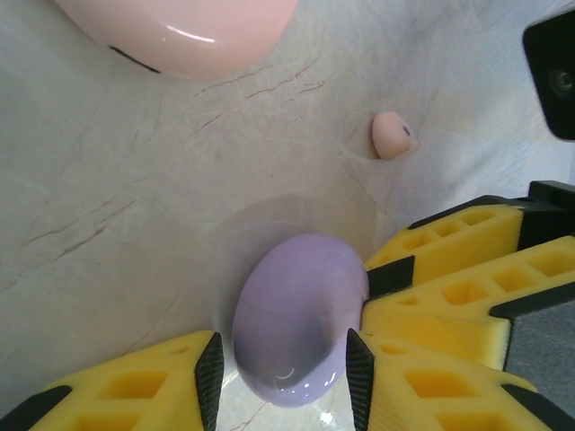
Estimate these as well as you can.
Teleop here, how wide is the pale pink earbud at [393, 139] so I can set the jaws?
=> 13 millimetres
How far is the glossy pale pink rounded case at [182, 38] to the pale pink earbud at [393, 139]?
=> 85 millimetres
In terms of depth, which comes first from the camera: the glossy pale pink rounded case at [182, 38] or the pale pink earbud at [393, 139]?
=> the glossy pale pink rounded case
